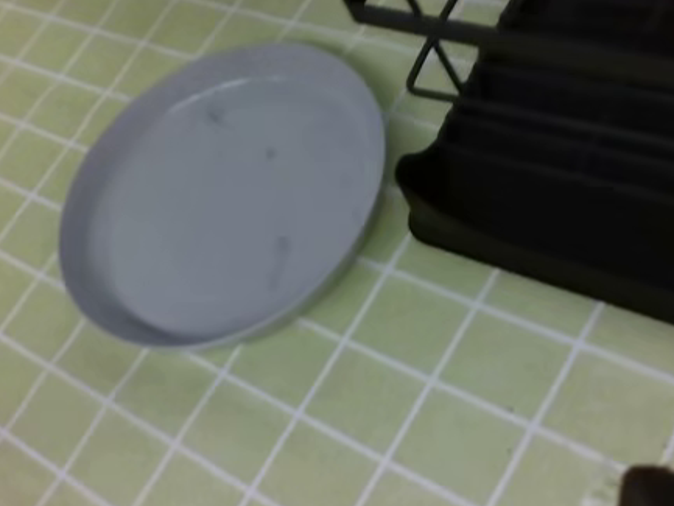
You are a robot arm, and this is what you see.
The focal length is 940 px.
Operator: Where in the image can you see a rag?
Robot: The camera can't see the rag from here.
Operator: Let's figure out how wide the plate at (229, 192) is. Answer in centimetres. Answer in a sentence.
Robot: To fit around the plate at (229, 192), the fingers should spread 18.6 cm.
